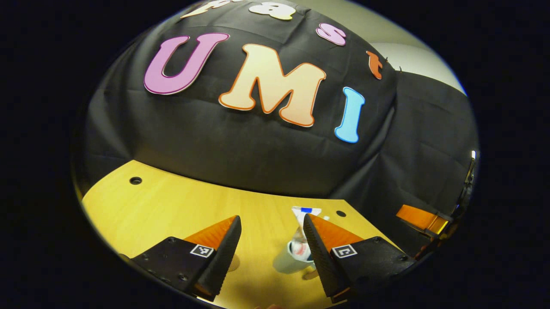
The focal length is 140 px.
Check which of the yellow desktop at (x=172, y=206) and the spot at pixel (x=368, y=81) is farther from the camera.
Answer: the spot at pixel (x=368, y=81)
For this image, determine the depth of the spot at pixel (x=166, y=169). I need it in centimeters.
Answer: 40.0 cm
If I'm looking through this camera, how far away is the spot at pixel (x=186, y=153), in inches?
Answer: 15.9 in
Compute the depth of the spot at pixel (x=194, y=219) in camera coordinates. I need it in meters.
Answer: 0.269 m
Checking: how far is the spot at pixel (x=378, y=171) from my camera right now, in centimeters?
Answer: 64.8 cm
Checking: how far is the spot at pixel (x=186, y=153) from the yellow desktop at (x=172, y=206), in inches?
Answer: 8.4 in
